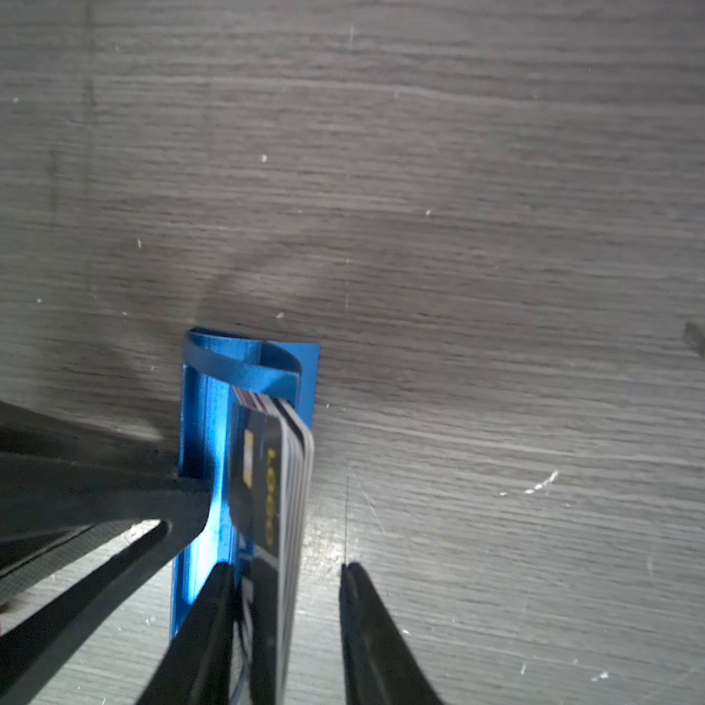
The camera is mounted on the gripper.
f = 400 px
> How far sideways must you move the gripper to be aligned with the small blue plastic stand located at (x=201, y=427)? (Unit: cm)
Left 3.4 centimetres.
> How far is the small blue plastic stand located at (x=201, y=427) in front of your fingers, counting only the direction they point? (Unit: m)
0.041 metres.
